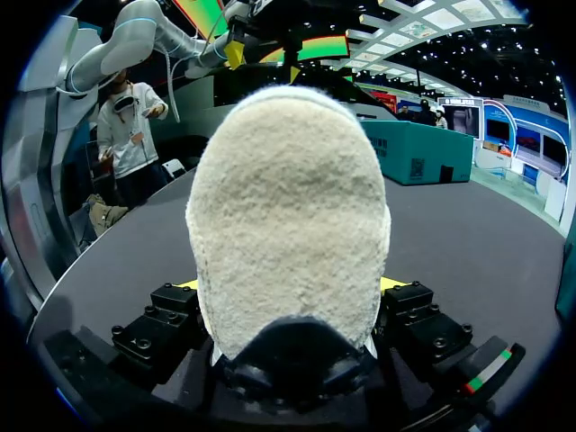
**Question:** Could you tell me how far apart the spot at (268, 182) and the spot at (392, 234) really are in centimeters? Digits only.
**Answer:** 20.0

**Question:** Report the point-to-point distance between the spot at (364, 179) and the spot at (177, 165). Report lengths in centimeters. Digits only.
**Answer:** 212.2

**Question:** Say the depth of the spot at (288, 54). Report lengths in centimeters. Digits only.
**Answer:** 24.7

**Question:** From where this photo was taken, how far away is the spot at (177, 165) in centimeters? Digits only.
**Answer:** 172.9

